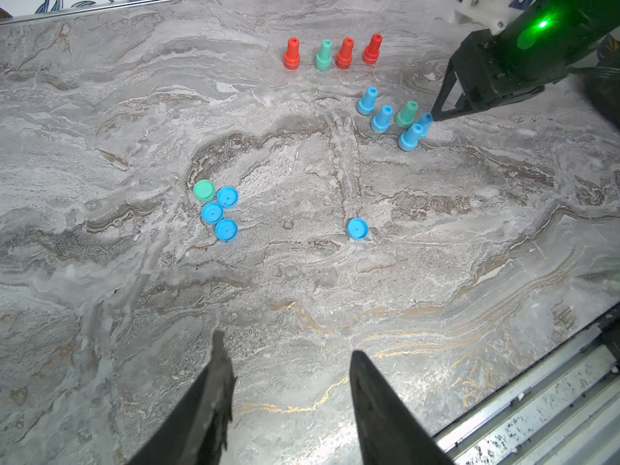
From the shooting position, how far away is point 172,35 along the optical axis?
0.411m

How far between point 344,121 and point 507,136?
26.8cm

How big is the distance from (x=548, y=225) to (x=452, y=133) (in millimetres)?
178

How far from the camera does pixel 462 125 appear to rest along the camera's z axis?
0.432 metres

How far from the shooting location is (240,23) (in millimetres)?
445

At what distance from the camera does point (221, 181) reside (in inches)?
13.10

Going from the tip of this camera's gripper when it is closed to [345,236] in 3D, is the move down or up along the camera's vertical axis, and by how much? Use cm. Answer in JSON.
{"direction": "up", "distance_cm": 4.2}

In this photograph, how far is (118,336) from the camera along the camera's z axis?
25.6 centimetres

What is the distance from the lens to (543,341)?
331mm

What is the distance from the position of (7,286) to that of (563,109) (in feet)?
2.736

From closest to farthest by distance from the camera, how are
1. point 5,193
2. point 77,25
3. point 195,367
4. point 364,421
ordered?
point 364,421 < point 195,367 < point 5,193 < point 77,25

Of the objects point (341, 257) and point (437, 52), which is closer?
point (341, 257)

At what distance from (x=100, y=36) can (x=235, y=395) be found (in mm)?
539

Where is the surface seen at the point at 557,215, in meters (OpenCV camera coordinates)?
(0.349, -0.024, 0.397)

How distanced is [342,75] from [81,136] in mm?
399

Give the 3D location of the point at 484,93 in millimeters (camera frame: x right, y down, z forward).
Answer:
(184, -138, 284)

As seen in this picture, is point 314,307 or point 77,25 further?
point 77,25

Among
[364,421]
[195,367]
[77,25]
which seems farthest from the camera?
[77,25]

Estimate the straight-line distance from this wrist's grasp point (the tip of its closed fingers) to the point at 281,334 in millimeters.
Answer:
197

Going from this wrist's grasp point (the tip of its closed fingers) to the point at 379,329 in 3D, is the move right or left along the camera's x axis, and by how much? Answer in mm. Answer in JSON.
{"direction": "right", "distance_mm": 84}

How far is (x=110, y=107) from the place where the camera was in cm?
34.4

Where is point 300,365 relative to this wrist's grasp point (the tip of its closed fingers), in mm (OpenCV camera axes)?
(-4, 83, 180)

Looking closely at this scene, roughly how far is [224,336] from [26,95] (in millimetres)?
421

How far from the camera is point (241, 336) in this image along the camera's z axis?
0.907 feet

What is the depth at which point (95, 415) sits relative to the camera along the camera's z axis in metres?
0.233

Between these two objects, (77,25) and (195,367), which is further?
(77,25)

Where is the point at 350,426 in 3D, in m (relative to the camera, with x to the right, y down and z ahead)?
(0.039, 0.177, 0.269)
